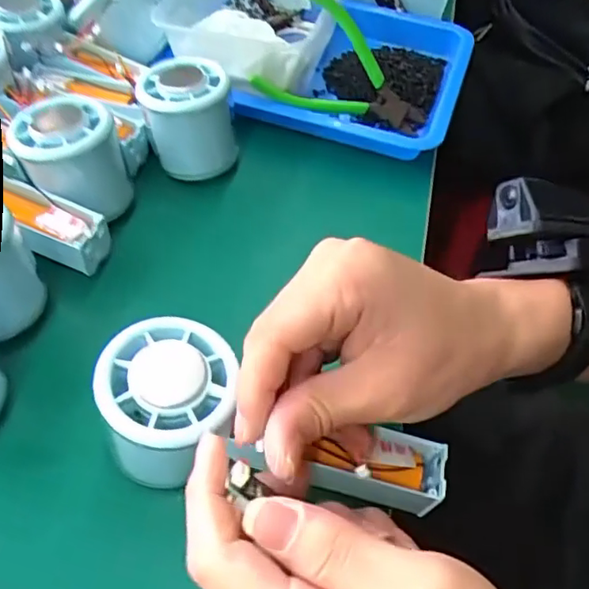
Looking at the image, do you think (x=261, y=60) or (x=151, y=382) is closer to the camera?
(x=151, y=382)

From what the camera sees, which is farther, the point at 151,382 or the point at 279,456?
the point at 151,382

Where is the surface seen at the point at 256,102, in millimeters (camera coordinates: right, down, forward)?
(-26, -135, 415)

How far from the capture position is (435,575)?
0.595 ft

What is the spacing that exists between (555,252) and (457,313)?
0.074 meters

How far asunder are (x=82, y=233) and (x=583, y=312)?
0.850ft

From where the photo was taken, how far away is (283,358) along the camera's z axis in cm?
21.2

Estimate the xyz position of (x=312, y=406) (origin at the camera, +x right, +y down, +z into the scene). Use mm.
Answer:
(7, 41, 217)

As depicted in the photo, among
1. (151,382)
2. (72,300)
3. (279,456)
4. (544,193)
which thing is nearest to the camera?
(279,456)

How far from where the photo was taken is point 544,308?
0.262 meters

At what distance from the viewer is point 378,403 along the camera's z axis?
0.732 feet

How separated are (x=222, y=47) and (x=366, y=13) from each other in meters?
0.169

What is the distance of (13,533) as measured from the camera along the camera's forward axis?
26.3 centimetres

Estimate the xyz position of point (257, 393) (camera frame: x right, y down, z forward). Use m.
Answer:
(-0.013, 0.036, 0.214)

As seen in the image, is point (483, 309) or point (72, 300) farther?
point (72, 300)

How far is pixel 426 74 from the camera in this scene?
0.481 metres

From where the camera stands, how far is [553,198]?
0.901 ft

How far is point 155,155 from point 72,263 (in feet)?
0.334

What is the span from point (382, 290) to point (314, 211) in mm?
230

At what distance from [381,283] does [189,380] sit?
0.088 metres

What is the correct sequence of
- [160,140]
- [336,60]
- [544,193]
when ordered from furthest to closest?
[336,60], [160,140], [544,193]

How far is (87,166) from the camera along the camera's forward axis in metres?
0.339

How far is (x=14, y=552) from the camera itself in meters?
0.261
